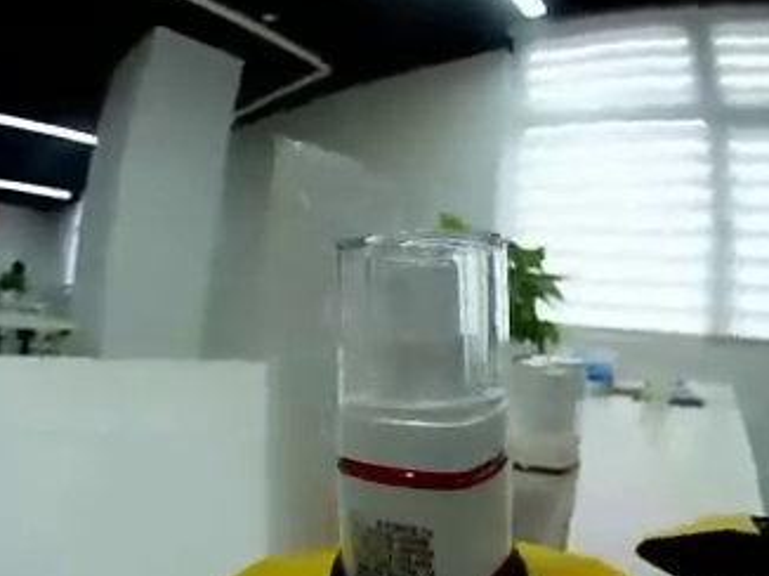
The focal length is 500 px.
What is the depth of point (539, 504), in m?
0.174
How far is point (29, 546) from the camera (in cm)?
18.4
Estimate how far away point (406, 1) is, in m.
2.569
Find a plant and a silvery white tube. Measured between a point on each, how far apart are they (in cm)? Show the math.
Plant: pixel (529, 279), depth ≈ 100.3 cm
Silvery white tube: pixel (425, 496), depth ≈ 7.7 cm
Offset in the image plane ≈ 25.0 cm
Depth offset = 100.3 − 7.7 = 92.6 cm
Total distance = √(offset in the image plane² + depth offset²) = √(25.0² + 92.6²) = 95.9 cm
